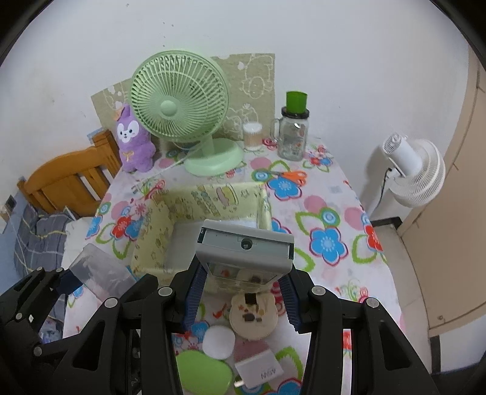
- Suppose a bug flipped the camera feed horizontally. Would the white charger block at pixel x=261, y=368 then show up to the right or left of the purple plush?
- left
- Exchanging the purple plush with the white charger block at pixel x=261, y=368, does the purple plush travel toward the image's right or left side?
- right
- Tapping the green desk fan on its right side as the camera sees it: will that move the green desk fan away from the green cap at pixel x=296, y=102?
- yes
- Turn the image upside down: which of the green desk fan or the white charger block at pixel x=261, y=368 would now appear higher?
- the white charger block
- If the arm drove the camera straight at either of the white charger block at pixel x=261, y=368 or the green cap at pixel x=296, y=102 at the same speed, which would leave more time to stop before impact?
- the green cap
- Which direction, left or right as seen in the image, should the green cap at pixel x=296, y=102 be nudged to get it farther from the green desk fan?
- right
